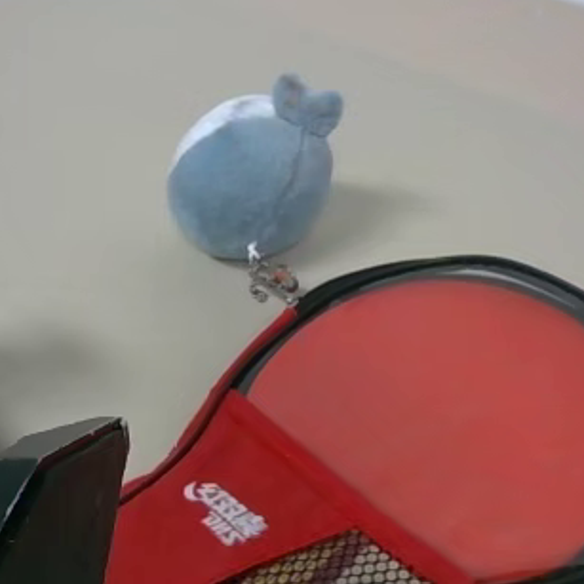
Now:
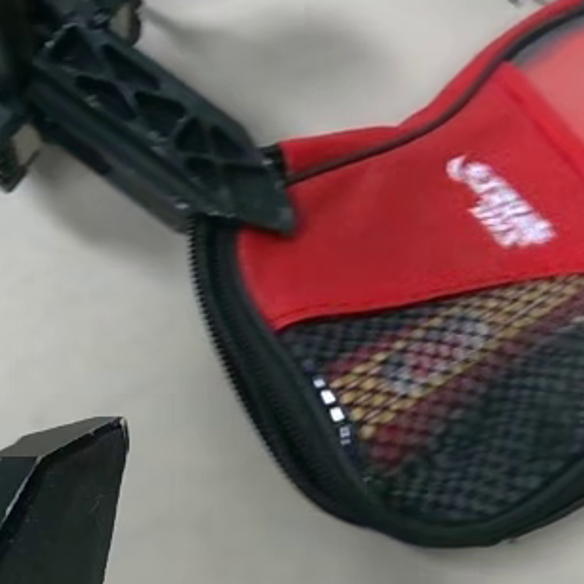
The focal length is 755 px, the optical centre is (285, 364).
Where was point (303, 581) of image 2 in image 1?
out of view
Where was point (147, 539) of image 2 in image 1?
out of view
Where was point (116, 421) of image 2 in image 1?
on the gripper
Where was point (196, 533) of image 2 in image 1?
out of view
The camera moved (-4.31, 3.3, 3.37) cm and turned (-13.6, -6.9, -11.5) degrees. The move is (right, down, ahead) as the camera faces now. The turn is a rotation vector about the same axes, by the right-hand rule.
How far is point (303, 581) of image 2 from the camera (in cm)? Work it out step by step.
Match in image 1: out of view, so can't triangulate
Depth by eye ≈ 16.4 cm
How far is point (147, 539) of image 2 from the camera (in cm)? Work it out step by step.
Match in image 1: out of view, so can't triangulate
Depth by eye ≈ 16.8 cm
